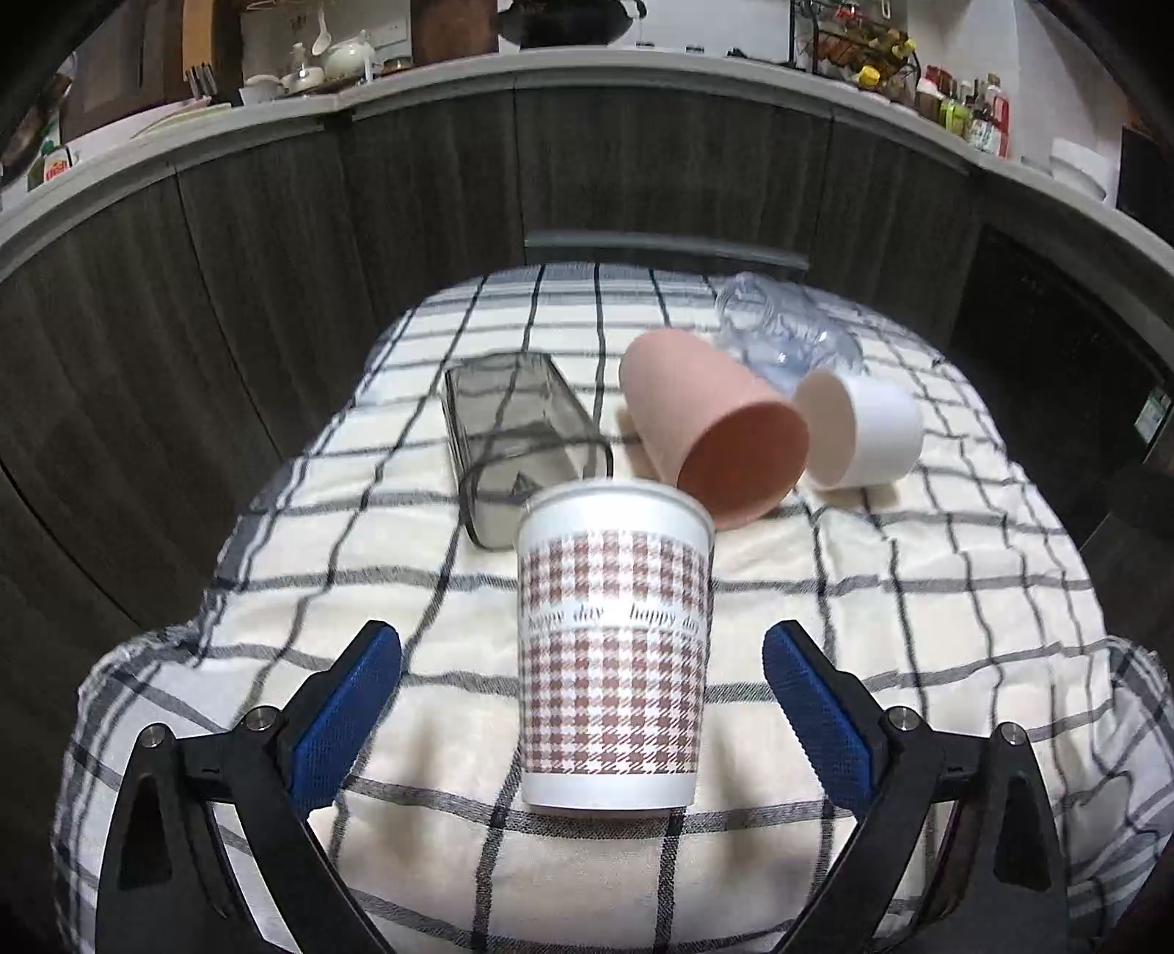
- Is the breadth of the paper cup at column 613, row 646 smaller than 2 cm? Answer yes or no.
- No
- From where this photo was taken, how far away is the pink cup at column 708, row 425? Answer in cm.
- Approx. 17.2 cm
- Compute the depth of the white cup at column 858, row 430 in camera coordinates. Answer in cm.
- Approx. 19.0 cm
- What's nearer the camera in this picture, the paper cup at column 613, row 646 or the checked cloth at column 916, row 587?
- The paper cup
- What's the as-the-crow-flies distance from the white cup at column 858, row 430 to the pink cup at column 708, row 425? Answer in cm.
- Approx. 8.8 cm
